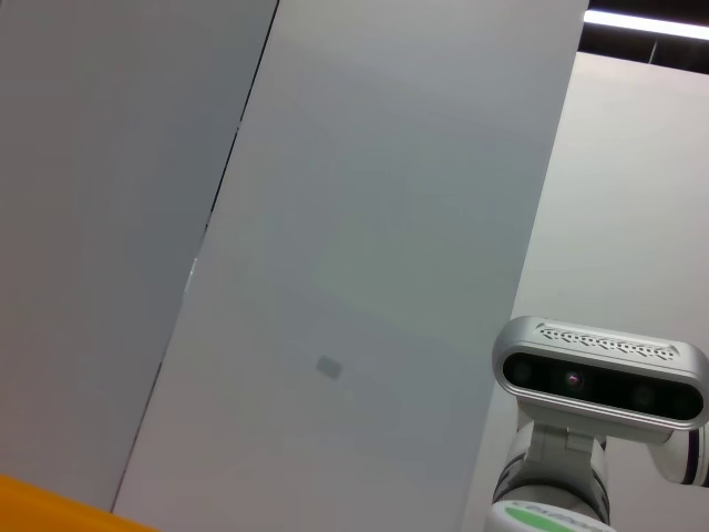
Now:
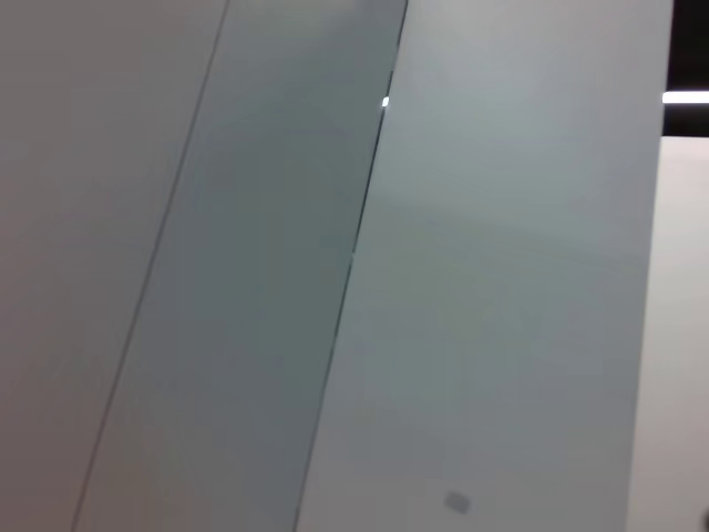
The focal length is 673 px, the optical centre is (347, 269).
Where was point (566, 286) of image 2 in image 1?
[465, 158]
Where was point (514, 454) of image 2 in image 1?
[390, 322]
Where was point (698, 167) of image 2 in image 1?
[603, 83]
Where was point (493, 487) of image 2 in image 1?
[365, 352]
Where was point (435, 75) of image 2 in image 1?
out of view
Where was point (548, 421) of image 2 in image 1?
[428, 292]
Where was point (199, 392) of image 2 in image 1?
[42, 211]
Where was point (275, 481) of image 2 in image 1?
[133, 328]
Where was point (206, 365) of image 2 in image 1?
[52, 180]
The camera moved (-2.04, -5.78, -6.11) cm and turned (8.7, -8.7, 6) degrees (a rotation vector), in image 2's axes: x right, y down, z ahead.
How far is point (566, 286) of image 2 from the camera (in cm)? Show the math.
In image 1: (465, 158)
Lens distortion: small
Without the rotation = (465, 158) rotated by (-8.7, 8.7, -6) degrees = (564, 242)
Shift in y = 242 - 286 = -44 px
Pixels from centre = 242 - 269 = -27 px
Depth = (focal length * move down - pixels from centre * move ahead) / shift = (673 * (-5.78) - (-27) * (-6.11)) / (-44) = (-3889.94 - 164.97) / (-44) = -4054.91 / (-44) = 92.2 cm
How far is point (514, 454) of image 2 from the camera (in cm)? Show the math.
In image 1: (390, 322)
Lens distortion: small
Without the rotation = (390, 322) rotated by (-8.7, 8.7, -6) degrees = (508, 419)
Shift in y = 419 - 454 = -35 px
Pixels from centre = 419 - 269 = 150 px
Depth = (focal length * move down - pixels from centre * move ahead) / shift = (673 * (-5.78) - 150 * (-6.11)) / (-35) = (-3889.94 - (-916.5)) / (-35) = -2973.44 / (-35) = 85.0 cm
